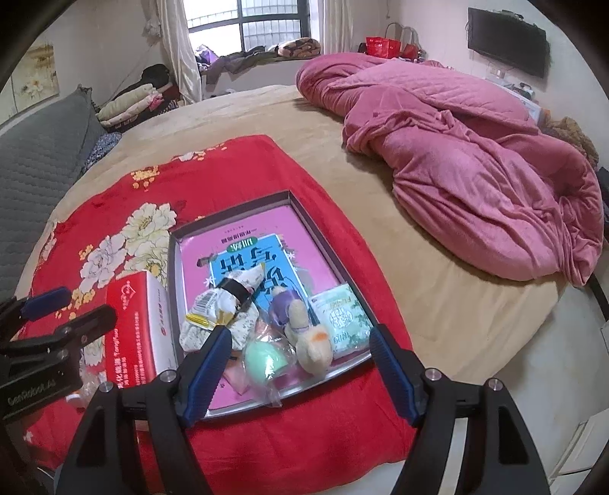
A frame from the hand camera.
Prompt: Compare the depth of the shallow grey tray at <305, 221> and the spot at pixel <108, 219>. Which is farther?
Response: The spot at pixel <108, 219>, I'd say.

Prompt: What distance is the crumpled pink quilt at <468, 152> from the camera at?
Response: Somewhere near 29.5cm.

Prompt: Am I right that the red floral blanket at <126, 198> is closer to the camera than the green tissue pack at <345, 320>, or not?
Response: No.

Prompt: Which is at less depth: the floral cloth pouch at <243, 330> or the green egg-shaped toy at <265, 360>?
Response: the green egg-shaped toy

